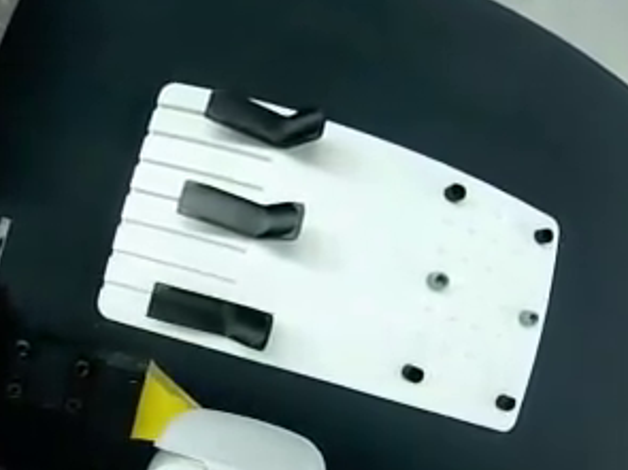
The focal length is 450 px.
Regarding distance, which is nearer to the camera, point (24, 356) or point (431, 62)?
point (24, 356)

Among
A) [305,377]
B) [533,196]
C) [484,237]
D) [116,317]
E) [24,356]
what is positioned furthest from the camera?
[533,196]

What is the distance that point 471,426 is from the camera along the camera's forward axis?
0.29 metres

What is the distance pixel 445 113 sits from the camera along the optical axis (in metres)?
0.32

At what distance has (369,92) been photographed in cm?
31.0

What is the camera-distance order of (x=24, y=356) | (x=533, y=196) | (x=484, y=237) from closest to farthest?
(x=24, y=356)
(x=484, y=237)
(x=533, y=196)

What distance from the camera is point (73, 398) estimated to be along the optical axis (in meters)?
0.11

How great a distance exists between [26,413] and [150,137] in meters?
0.20

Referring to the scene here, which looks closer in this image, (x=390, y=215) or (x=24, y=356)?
(x=24, y=356)

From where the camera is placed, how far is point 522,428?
0.30 meters

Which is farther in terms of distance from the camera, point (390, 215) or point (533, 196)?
point (533, 196)

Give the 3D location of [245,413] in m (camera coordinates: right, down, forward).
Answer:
(-0.040, 0.112, 0.263)

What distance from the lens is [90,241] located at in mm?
261

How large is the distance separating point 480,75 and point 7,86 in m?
0.36

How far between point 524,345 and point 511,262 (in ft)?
0.19

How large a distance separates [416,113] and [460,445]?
233 millimetres

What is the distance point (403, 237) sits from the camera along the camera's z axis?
28.8 centimetres

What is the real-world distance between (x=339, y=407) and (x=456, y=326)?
0.312ft

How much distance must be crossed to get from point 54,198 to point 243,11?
193 mm

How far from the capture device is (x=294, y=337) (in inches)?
10.54

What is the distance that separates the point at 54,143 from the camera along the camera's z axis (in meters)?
0.27

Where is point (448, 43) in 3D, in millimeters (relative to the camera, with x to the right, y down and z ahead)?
(116, -157, 332)

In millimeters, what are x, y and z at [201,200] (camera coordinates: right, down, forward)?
(-61, -20, 244)
